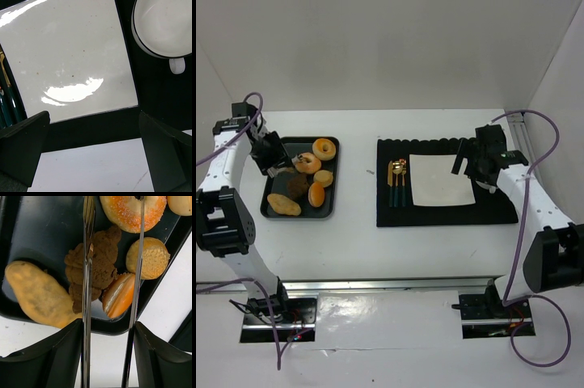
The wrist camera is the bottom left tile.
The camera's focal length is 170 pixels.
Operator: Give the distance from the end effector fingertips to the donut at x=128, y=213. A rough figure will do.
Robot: I'd put it at 6 inches.
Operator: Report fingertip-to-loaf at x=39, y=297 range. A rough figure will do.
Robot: I estimate 5 inches.
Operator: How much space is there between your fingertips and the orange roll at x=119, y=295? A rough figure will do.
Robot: approx 4 inches
